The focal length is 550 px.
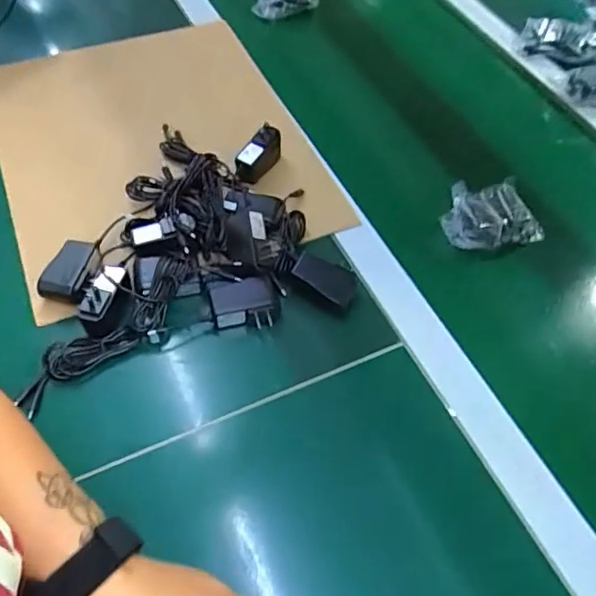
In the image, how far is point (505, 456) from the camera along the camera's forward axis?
526mm

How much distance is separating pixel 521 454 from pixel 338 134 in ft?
3.819

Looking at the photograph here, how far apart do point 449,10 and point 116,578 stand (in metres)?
1.048

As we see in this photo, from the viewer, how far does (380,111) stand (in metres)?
1.319

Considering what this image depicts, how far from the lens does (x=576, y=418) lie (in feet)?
3.689

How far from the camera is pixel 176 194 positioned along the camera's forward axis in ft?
2.058

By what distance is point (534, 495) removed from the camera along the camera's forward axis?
507mm

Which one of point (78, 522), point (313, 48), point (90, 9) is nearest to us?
point (78, 522)

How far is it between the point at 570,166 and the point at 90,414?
2.484 ft

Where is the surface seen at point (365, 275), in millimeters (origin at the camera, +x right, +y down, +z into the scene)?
(75, -25, 622)

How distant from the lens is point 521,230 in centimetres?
67.0

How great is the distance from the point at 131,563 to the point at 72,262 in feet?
1.259

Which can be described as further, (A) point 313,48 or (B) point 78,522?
(A) point 313,48

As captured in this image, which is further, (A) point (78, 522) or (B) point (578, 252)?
(B) point (578, 252)

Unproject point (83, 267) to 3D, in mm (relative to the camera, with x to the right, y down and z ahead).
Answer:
(-234, -33, 595)

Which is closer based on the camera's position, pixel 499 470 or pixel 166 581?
pixel 166 581

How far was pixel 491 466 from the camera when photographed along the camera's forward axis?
521 mm

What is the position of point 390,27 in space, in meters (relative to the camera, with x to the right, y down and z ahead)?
(0.191, -0.559, 1.147)

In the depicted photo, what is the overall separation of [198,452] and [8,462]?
13.27 inches

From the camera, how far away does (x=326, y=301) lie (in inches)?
23.09

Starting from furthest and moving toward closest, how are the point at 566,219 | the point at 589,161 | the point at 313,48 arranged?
the point at 313,48
the point at 566,219
the point at 589,161

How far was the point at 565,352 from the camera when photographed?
1081 millimetres

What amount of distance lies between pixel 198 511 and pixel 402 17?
1000 millimetres
